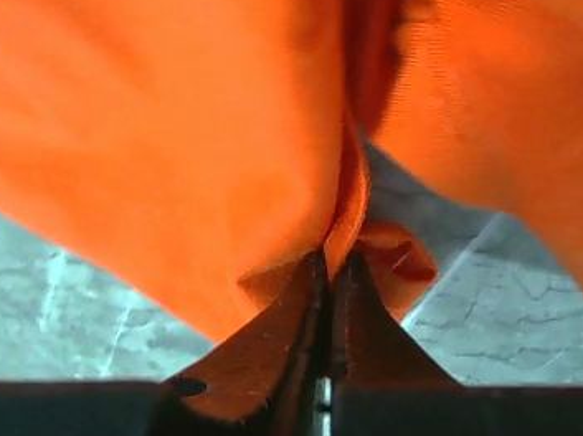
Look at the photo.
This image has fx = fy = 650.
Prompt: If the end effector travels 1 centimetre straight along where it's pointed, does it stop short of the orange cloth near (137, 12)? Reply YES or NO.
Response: YES

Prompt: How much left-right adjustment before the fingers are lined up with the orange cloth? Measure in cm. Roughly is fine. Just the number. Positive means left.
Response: 4

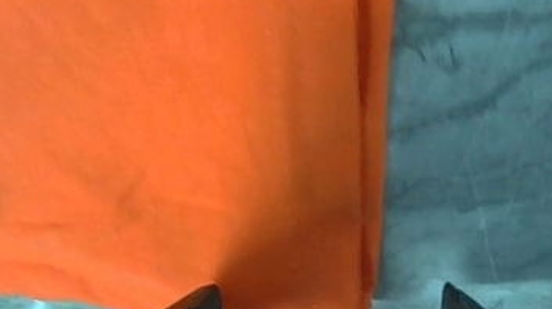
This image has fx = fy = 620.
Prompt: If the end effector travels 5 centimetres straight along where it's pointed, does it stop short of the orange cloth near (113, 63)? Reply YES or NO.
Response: NO

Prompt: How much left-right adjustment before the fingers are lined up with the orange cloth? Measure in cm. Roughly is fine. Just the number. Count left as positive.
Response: 4

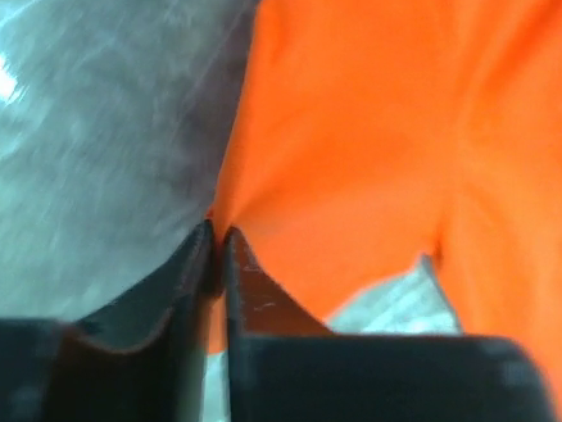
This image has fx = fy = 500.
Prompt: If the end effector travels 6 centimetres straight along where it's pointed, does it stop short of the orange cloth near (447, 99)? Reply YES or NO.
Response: YES

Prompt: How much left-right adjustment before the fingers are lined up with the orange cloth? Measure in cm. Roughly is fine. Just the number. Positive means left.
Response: -10

